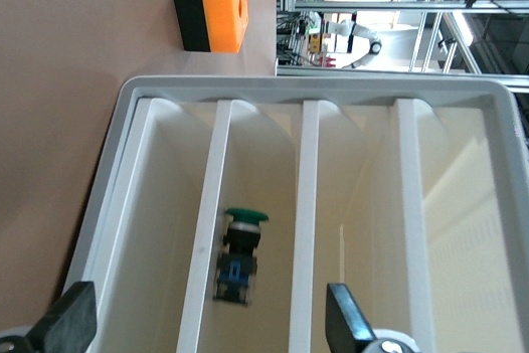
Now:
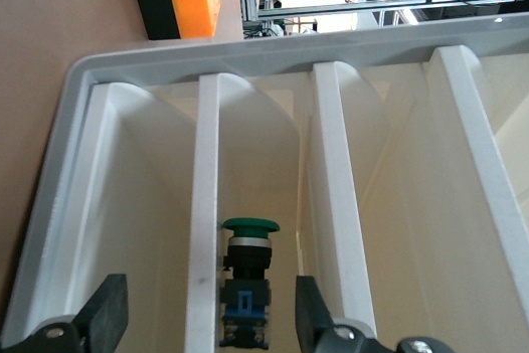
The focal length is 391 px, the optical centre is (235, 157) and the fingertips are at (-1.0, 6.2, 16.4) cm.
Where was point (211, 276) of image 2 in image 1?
[208, 249]
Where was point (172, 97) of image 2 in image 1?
[197, 110]
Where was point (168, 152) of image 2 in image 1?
[191, 150]
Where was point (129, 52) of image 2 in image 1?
[167, 76]
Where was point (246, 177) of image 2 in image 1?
[251, 175]
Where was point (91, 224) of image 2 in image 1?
[131, 202]
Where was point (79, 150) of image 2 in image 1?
[126, 147]
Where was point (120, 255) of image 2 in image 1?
[149, 226]
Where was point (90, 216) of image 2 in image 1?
[130, 196]
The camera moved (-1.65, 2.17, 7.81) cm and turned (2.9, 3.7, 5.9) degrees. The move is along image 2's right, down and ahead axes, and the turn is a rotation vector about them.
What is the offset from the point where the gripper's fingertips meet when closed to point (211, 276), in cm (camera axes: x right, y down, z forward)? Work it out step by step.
Same point in image 1: (208, 249)
Lens distortion: small
Corrected for the turn = (208, 249) rotated by (-2.9, -3.7, -5.9) degrees = (193, 274)
Parallax in x = 193 − 211 = -18 px
Pixels from centre = 193 − 235 = -42 px
Depth = (focal length × move right − pixels from centre × move ahead) ÷ parallax = (391 × (-1.65) − (-42) × 7.81) ÷ (-18) = (-645.15 − (-328.02)) ÷ (-18) = -317.13 ÷ (-18) = 17.6 cm
Right of the camera = (x − centre x) × depth ÷ focal length = (211 − 235) × 17.6 ÷ 391 = -1.1 cm
Down from the camera = (y − centre y) × depth ÷ focal length = (276 − 157) × 17.6 ÷ 391 = 5.4 cm
Offset = (right, down, depth) − fingertips = (-1.1, 5.4, 17.6) − (-1.0, 6.2, 16.4) = (-0.1, -0.8, 1.2) cm
Between the fingers? maybe
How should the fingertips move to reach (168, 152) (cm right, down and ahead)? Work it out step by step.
Same point in image 1: (191, 150)
Lens distortion: small
Corrected for the turn = (191, 150) rotated by (-2.9, -3.7, -5.9) degrees = (166, 176)
Parallax in y = 176 − 152 = 24 px
Pixels from centre = 176 − 157 = 19 px
Depth = (focal length × move down − pixels from centre × move ahead) ÷ parallax = (391 × 2.17 − 19 × 7.81) ÷ 24 = (848.47 − 148.39) ÷ 24 = 700.08 ÷ 24 = 29.2 cm
Right of the camera = (x − centre x) × depth ÷ focal length = (168 − 235) × 29.2 ÷ 391 = -5.0 cm
Down from the camera = (y − centre y) × depth ÷ focal length = (152 − 157) × 29.2 ÷ 391 = -0.4 cm
Offset = (right, down, depth) − fingertips = (-5.0, -0.4, 29.2) − (-1.0, 6.2, 16.4) = (-4.0, -6.6, 12.8) cm
Between the fingers? no
